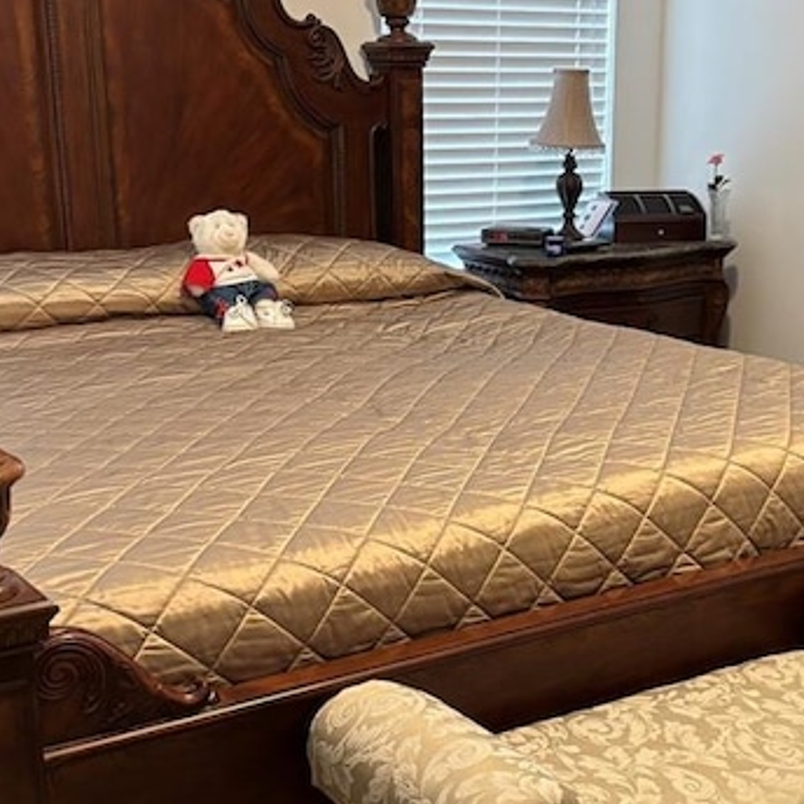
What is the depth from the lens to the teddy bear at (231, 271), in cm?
344.5
